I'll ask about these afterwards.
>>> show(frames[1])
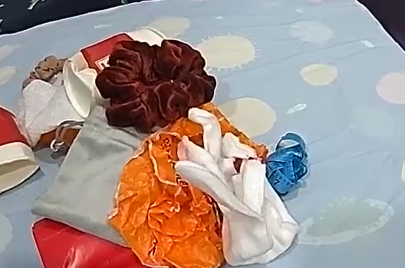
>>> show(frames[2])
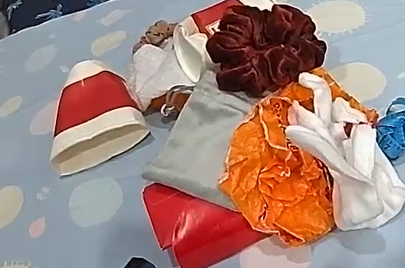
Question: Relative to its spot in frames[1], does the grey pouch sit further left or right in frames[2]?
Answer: Right

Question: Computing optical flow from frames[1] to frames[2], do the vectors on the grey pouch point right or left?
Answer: Right

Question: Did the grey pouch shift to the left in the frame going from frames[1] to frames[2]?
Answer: No

